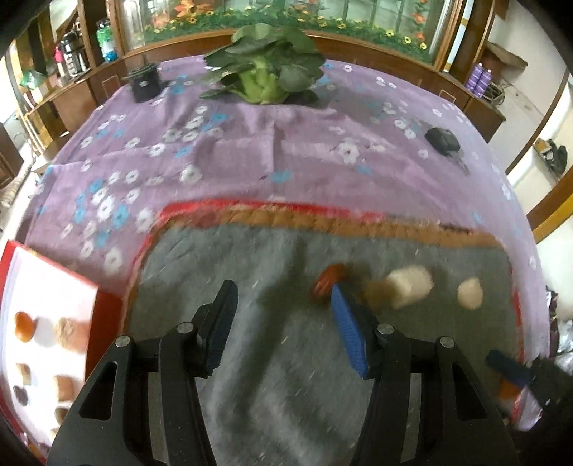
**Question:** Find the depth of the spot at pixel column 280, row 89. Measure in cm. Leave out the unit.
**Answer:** 23.2

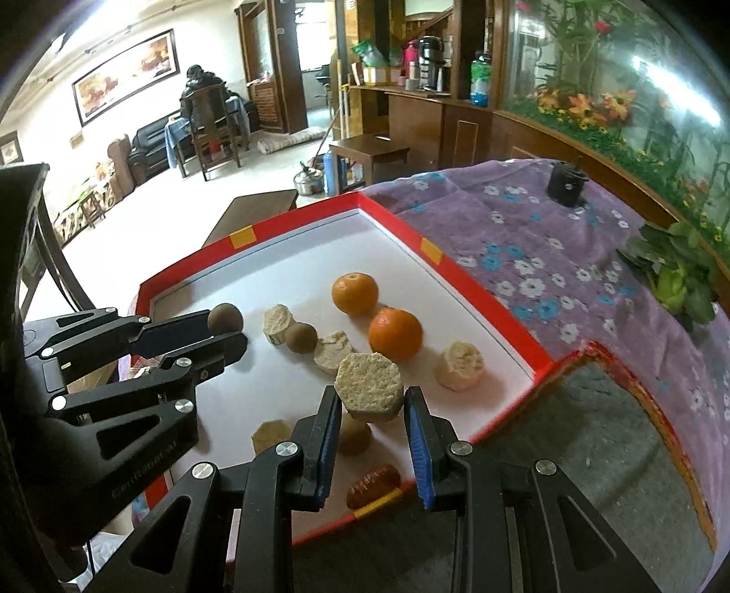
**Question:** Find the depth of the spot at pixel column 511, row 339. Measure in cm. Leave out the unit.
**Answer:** 18.3

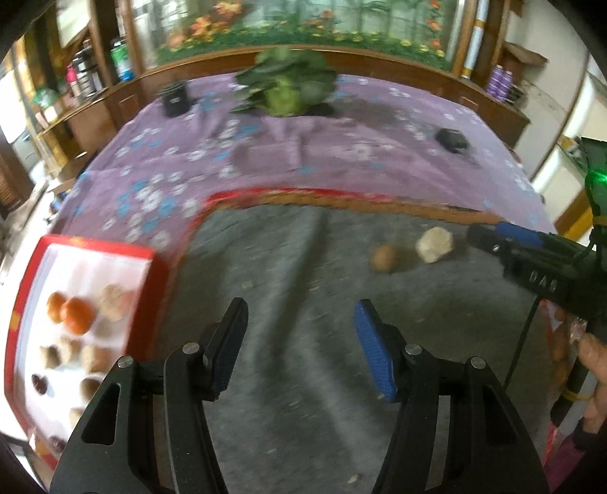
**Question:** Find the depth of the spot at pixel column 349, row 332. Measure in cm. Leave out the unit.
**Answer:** 16.0

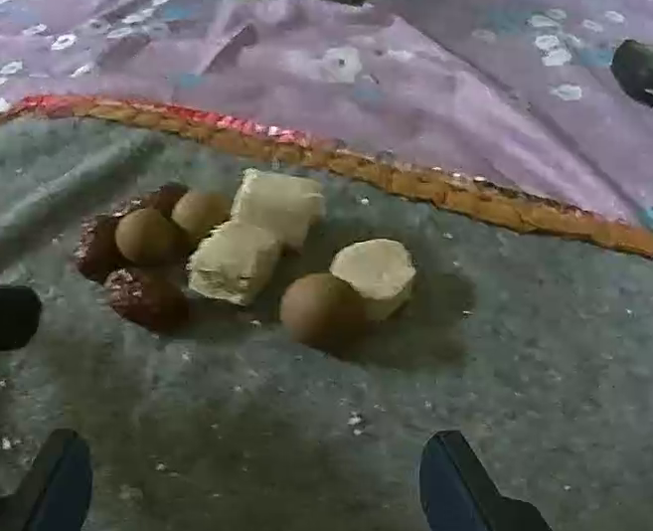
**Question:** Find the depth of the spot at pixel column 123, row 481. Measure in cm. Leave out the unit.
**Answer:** 16.2

